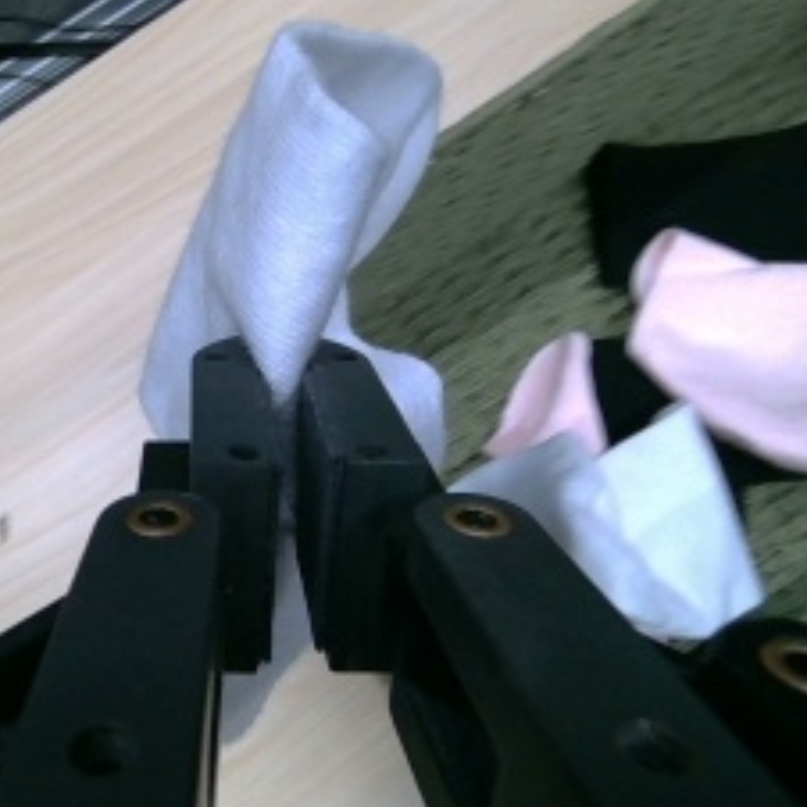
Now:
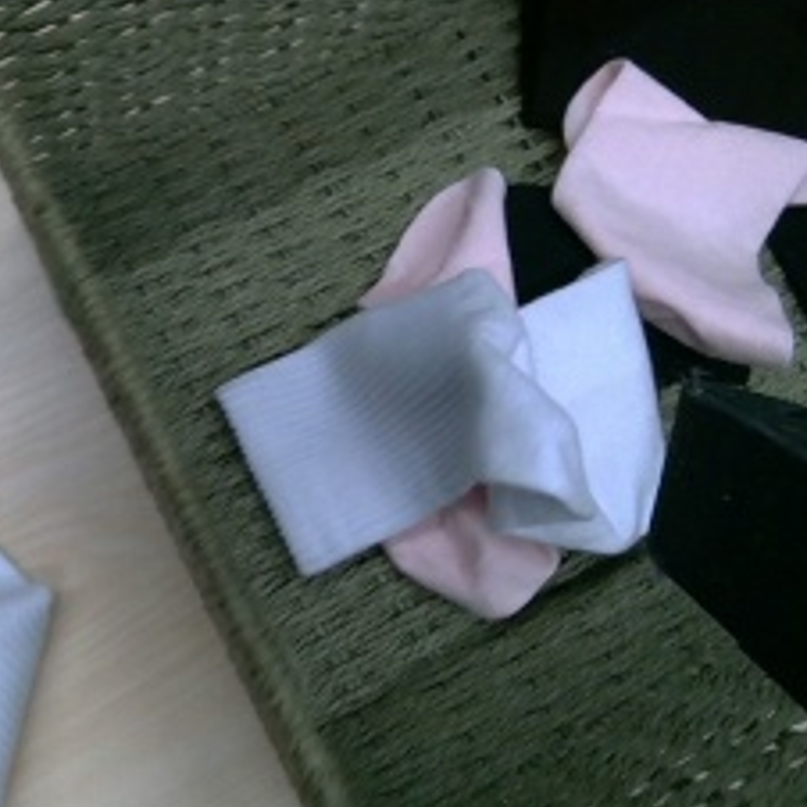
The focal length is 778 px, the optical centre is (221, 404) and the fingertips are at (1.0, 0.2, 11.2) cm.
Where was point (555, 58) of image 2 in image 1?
[619, 229]
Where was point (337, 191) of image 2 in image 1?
[457, 361]
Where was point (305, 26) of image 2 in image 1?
[416, 236]
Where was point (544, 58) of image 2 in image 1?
[610, 230]
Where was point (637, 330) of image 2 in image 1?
[707, 457]
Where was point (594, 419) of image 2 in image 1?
[681, 532]
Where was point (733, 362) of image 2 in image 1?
[795, 472]
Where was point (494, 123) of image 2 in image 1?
[577, 287]
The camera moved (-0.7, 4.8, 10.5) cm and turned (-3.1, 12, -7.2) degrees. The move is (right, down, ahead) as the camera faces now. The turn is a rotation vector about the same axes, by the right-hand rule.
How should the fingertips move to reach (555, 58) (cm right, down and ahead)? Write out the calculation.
In image 1: (619, 229)
Lens distortion: small
With the camera's turn undone = (619, 229) rotated by (3.1, -12, 7.2) degrees = (454, 239)
Parallax in y = 239 - 58 = 181 px
Pixels from centre = 239 - 404 = -165 px
Depth = (focal length * move down - pixels from centre * move ahead) / parallax = (778 * 4.8 - (-165) * 10.5) / 181 = (3734.4 - (-1732.5)) / 181 = 5466.9 / 181 = 30.2 cm
Right of the camera ≈ 13.1 cm
Down from the camera ≈ -13.5 cm
Offset = (right, down, depth) - fingertips = (13.1, -13.5, 30.2) - (1.0, 0.2, 11.2) = (12.1, -13.7, 19.0) cm
Between the fingers? no
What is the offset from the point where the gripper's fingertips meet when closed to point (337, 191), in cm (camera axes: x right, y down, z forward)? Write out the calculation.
In image 1: (457, 361)
Lens distortion: small
With the camera's turn undone = (457, 361) rotated by (3.1, -12, 7.2) degrees = (294, 340)
Parallax in y = 340 - 191 = 149 px
Pixels from centre = 340 - 404 = -64 px
Depth = (focal length * move down - pixels from centre * move ahead) / parallax = (778 * 4.8 - (-64) * 10.5) / 149 = (3734.4 - (-672)) / 149 = 4406.4 / 149 = 29.6 cm
Right of the camera = (x - centre x) * depth / focal length = (337 - 221) * 29.6 / 778 = 4.4 cm
Down from the camera = (y - centre y) * depth / focal length = (191 - 404) * 29.6 / 778 = -8.1 cm
Offset = (right, down, depth) - fingertips = (4.4, -8.1, 29.6) - (1.0, 0.2, 11.2) = (3.4, -8.3, 18.4) cm
Between the fingers? no
